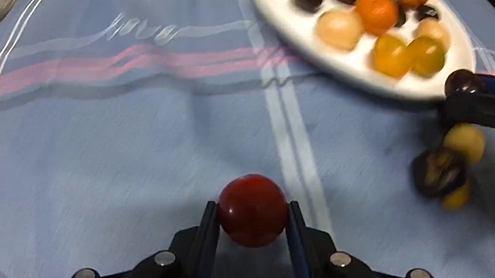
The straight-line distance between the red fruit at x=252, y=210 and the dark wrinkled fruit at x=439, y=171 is 13.9 cm.
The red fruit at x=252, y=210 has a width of 3.0 cm.
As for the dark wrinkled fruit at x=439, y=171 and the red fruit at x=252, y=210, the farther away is the dark wrinkled fruit.
